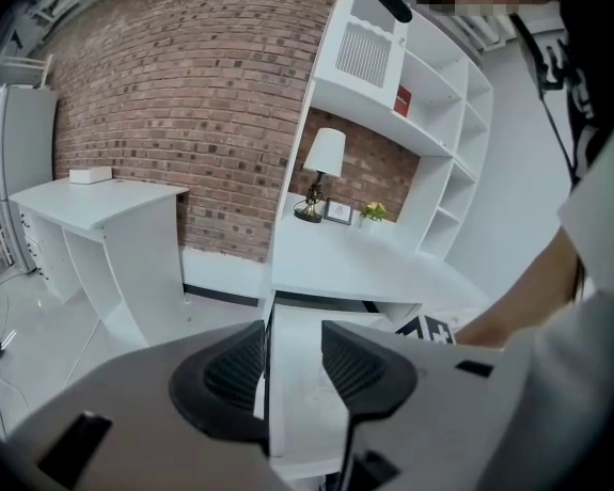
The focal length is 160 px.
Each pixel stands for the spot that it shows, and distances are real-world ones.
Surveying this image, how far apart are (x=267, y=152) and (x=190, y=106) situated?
0.504 meters

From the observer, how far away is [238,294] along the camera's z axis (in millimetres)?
1117

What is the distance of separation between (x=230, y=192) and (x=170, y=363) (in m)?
0.915

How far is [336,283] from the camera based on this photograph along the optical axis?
0.326 m

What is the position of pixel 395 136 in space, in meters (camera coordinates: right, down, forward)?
(0.451, -0.539, 0.663)

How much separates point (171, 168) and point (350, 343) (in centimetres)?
109.8

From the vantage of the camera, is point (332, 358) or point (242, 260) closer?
point (332, 358)

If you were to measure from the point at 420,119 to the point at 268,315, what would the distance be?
1189 millimetres

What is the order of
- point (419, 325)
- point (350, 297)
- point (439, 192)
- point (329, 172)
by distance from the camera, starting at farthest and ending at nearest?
point (439, 192) → point (329, 172) → point (350, 297) → point (419, 325)

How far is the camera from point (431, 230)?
95.1 cm

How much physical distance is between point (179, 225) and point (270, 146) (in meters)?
0.733

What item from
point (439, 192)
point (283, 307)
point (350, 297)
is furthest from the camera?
point (439, 192)

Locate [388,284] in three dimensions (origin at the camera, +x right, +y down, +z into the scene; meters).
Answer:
(0.206, 0.099, 0.386)

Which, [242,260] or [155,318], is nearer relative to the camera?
[155,318]

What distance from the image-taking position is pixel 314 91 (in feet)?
1.536

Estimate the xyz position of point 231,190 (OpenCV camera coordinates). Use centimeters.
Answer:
(-41.2, -30.3, 80.0)

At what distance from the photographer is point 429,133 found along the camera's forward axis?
0.679 m

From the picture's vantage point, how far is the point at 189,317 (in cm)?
91.2

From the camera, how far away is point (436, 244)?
2.983ft

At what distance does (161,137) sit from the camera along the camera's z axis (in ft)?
1.916

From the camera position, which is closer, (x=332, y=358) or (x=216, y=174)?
(x=332, y=358)

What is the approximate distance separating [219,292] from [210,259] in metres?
0.290

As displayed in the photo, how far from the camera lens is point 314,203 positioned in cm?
71.5
